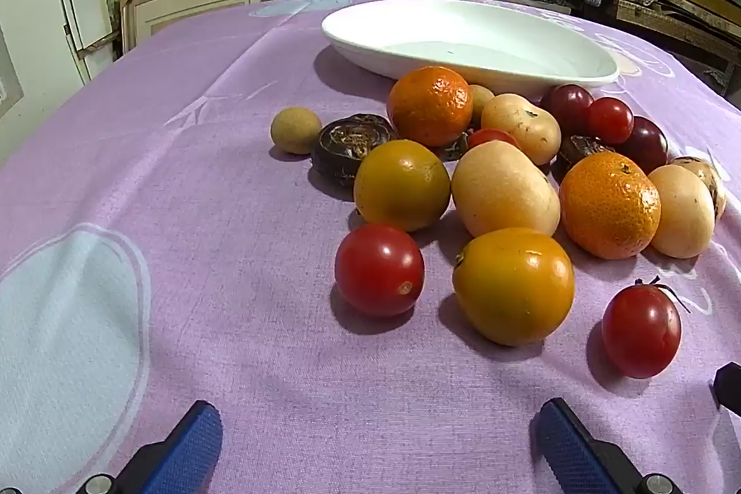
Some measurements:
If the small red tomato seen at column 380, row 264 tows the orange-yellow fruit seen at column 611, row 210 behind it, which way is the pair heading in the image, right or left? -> left
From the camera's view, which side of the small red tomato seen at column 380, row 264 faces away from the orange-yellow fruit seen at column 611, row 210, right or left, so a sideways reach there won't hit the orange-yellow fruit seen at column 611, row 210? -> left
